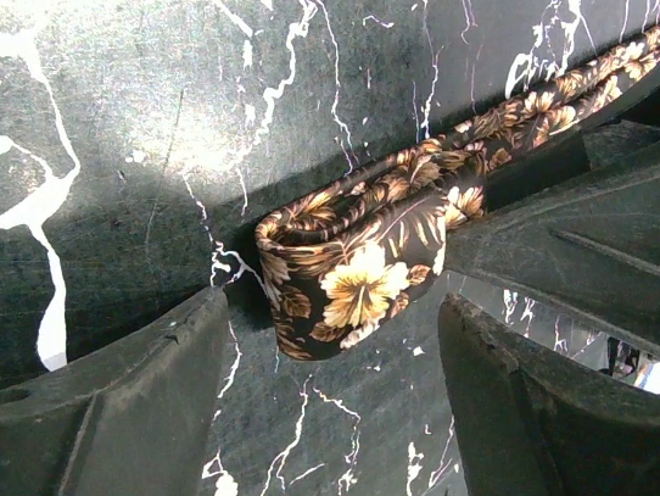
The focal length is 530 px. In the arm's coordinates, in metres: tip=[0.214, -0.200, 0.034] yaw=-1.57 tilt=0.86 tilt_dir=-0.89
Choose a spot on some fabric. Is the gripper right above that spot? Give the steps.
Fabric: pixel (353, 243)
Going straight down, the gripper lands at: (330, 299)
Gap right in the picture: about 0.004 m
Gap up in the picture: about 0.018 m
Picture right, in the arm's axes = (cos(yaw), sin(yaw)) = (cos(-1.57), sin(-1.57)) = (0.001, -1.000)
Picture up, in the arm's axes = (-sin(yaw), cos(yaw)) = (1.000, 0.001)
Move = gap right * picture right + gap up * picture up = 0.004 * (0.001, -1.000) + 0.018 * (1.000, 0.001) = (0.018, -0.004) m
Target = tip + move = (0.214, -0.200) + (0.018, -0.004) = (0.232, -0.204) m
Length of the move = sqrt(0.018^2 + (-0.004)^2) = 0.018 m
Lined up (within 0.02 m)? 0.018 < 0.02, so yes
